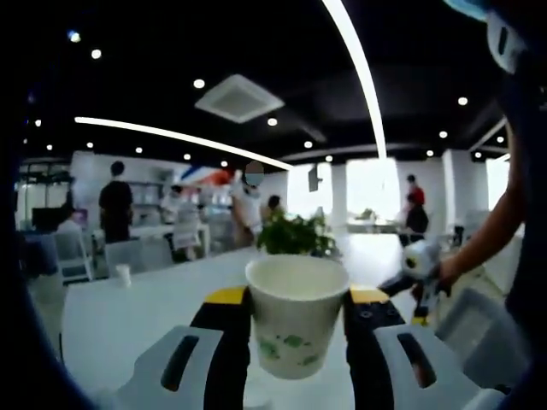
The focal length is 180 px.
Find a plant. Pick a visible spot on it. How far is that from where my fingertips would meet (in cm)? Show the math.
Where the fingertips would meet: pixel (287, 280), depth ≈ 12.4 cm
Plant: pixel (295, 235), depth ≈ 77.6 cm
Ahead = object depth − fingertip depth = 77.6 − 12.4 = 65.2 cm
Right of the fingertips ≈ 2.1 cm
Down from the fingertips ≈ 5.8 cm
Straight-line distance = √(ahead² + right² + down²) = √(65.2² + 2.1² + 5.8²) = 65.5 cm
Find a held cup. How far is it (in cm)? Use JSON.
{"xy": [295, 314], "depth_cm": 8.1}
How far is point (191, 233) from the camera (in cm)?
261.3
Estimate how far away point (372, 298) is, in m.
0.080
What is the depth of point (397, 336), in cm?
4.9
